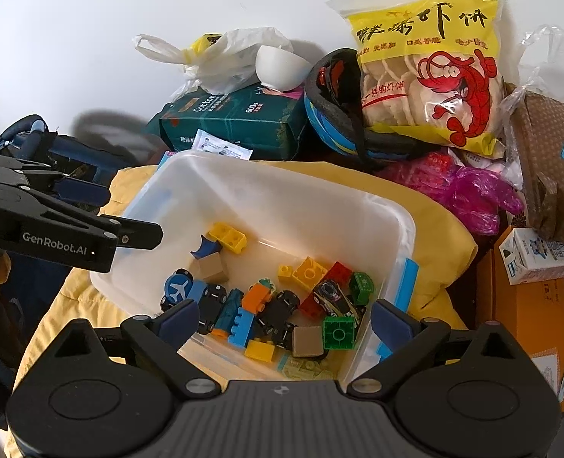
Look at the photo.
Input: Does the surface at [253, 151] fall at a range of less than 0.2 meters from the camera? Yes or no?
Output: no
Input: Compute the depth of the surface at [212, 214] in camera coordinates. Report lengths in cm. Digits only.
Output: 37.5
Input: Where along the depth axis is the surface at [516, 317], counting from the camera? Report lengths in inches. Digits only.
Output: 7.6
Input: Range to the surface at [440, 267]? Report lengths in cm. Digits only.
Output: 25.6
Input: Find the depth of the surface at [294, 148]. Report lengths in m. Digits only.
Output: 0.441
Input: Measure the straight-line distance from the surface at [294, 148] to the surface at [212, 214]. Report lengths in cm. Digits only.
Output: 17.1
